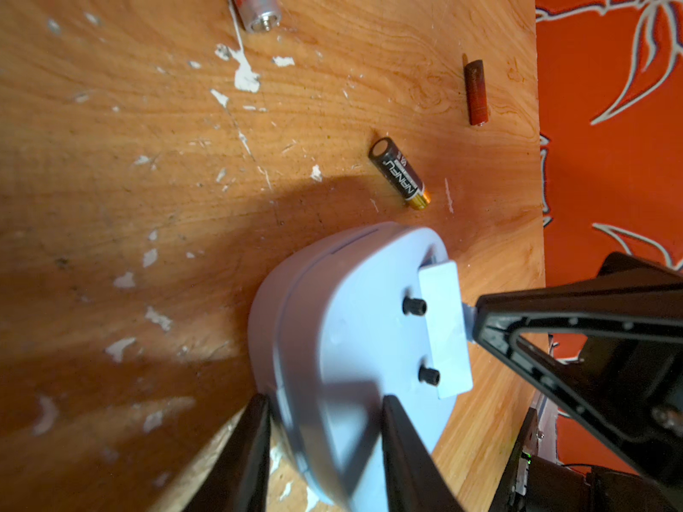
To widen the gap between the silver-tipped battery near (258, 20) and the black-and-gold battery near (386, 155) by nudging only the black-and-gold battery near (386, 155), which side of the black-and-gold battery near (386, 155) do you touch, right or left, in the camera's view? left
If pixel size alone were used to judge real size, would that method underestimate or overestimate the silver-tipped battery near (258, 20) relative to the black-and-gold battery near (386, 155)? overestimate
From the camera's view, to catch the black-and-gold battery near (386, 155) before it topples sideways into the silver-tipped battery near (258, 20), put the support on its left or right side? left
